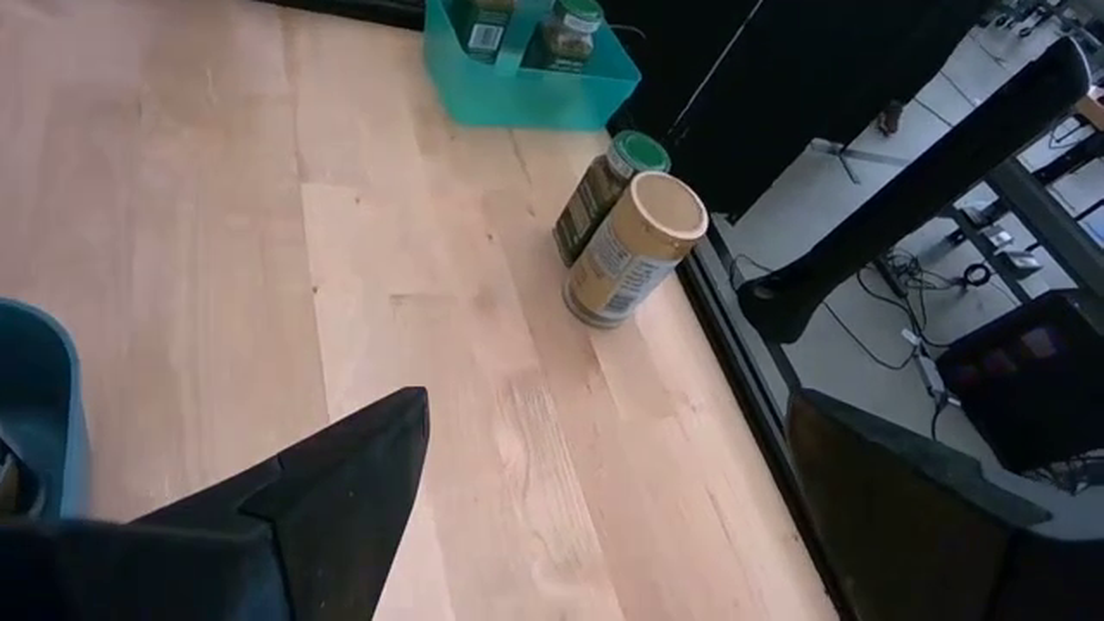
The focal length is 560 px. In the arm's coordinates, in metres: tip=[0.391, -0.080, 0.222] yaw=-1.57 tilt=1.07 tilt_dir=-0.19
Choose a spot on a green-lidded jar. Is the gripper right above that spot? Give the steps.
Green-lidded jar: at (633, 154)
Spot straight below the gripper: (424, 619)
Error right in the image ≈ 0.085 m
Error up in the image ≈ 0.273 m
Image right, in the arm's axes = (cos(yaw), sin(yaw)) = (cos(-1.57), sin(-1.57)) = (0.001, -1.000)
Image up, in the arm's axes = (-sin(yaw), cos(yaw)) = (1.000, 0.001)
Move = error right × image right + error up × image up = 0.085 × (0.001, -1.000) + 0.273 × (1.000, 0.001) = (0.273, -0.085) m
Goal = tip + move = (0.391, -0.080) + (0.273, -0.085) = (0.664, -0.165) m
Distance to move = √(0.273² + (-0.085)²) = 0.286 m
Lined up (within 0.02 m)? 0.286 ≥ 0.02, so no
